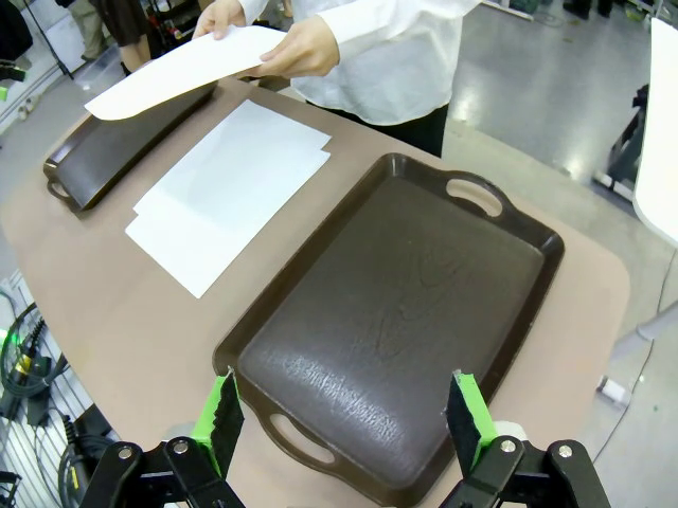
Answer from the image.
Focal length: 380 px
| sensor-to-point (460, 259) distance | 18 inches. |
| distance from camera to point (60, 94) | 104 inches. |
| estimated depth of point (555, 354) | 16 inches. |
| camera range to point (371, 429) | 15 inches. |
